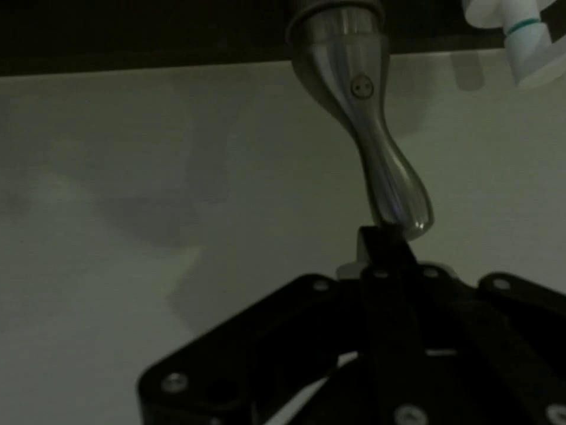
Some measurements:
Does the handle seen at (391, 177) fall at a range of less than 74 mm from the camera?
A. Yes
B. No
B.
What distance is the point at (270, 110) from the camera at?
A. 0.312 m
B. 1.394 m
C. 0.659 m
A.
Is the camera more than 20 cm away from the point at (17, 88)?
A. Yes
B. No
A.
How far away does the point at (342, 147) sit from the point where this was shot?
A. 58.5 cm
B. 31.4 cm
B.
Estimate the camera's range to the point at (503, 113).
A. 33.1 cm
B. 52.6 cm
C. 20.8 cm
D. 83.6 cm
A.
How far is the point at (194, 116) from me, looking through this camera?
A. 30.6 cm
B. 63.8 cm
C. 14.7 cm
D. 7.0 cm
A.
